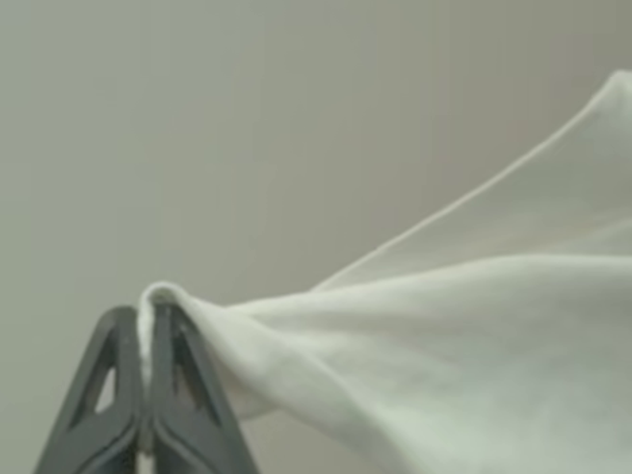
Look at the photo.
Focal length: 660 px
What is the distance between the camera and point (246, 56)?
Depth: 32.9 centimetres.
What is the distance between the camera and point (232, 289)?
Depth: 31.8 centimetres.
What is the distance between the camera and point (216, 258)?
Depth: 31.8 centimetres.
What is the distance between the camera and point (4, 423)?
Depth: 28.9 centimetres.
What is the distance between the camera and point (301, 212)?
Depth: 33.9 centimetres.
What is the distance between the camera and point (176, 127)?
Depth: 31.5 centimetres.
